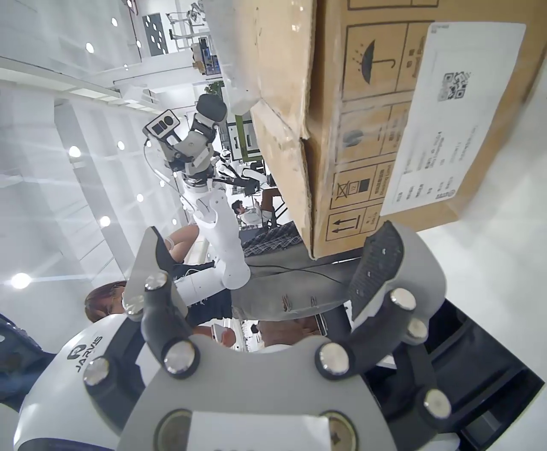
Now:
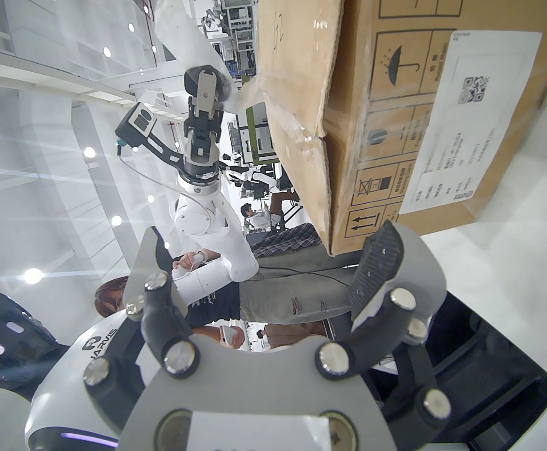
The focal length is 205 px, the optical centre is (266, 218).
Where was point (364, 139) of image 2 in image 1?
[339, 142]
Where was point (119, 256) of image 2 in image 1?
[108, 258]
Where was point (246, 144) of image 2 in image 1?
[234, 140]
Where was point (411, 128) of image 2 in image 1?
[388, 128]
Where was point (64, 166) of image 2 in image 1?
[48, 167]
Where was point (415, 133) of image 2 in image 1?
[392, 134]
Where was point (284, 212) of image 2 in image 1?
[275, 208]
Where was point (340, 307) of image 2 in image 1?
[330, 303]
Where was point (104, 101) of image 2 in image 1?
[88, 98]
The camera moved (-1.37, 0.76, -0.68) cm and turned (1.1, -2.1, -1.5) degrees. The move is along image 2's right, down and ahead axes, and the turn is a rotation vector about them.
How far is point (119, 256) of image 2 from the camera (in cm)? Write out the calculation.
In image 1: (108, 258)
Lens distortion: small
Without the rotation = (108, 258) rotated by (-1.1, 2.1, 1.5) degrees = (118, 257)
Shift in x = 118 − 119 = -1 px, too small to triangulate
Depth by eye ≈ 469.1 cm
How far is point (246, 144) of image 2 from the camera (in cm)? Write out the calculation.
In image 1: (234, 140)
Lens distortion: small
Without the rotation = (234, 140) rotated by (-1.1, 2.1, 1.5) degrees = (244, 144)
Shift in x = 244 − 246 = -2 px, too small to triangulate
Depth by eye ≈ 209.2 cm
